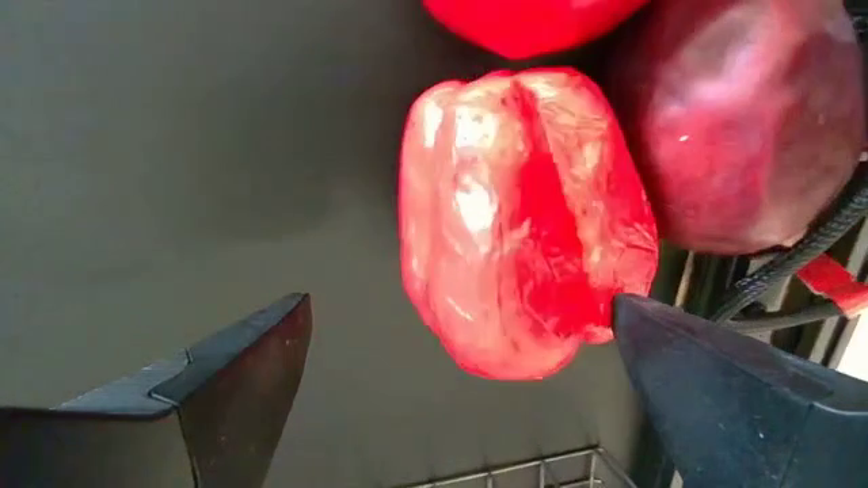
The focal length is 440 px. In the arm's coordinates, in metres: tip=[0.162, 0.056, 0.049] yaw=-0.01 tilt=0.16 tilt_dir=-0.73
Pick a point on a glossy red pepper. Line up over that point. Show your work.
Glossy red pepper: at (522, 222)
Spot straight below the gripper: (471, 301)
Error right in the image ≈ 0.014 m
Error up in the image ≈ 0.020 m
Image right, in the arm's axes = (cos(yaw), sin(yaw)) = (cos(-0.01), sin(-0.01)) = (1.000, -0.010)
Image up, in the arm's axes = (-sin(yaw), cos(yaw)) = (0.010, 1.000)
Move = error right · image right + error up · image up = 0.014 · (1.000, -0.010) + 0.020 · (0.010, 1.000) = (0.014, 0.020) m
New position = tip + move = (0.162, 0.056) + (0.014, 0.020) = (0.176, 0.076) m
Distance to move = √(0.014² + 0.020²) = 0.024 m
Lined up before the move (within 0.02 m)? 0.024 ≥ 0.02, so no
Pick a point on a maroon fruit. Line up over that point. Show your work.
Maroon fruit: at (760, 122)
Spot straight below the gripper: (471, 301)
Error right in the image ≈ 0.085 m
Error up in the image ≈ 0.042 m
Image right, in the arm's axes = (cos(yaw), sin(yaw)) = (cos(-0.01), sin(-0.01)) = (1.000, -0.010)
Image up, in the arm's axes = (-sin(yaw), cos(yaw)) = (0.010, 1.000)
Move = error right · image right + error up · image up = 0.085 · (1.000, -0.010) + 0.042 · (0.010, 1.000) = (0.085, 0.041) m
New position = tip + move = (0.162, 0.056) + (0.085, 0.041) = (0.247, 0.097) m
Distance to move = √(0.085² + 0.041²) = 0.094 m
Lined up before the move (within 0.02 m)? 0.094 ≥ 0.02, so no
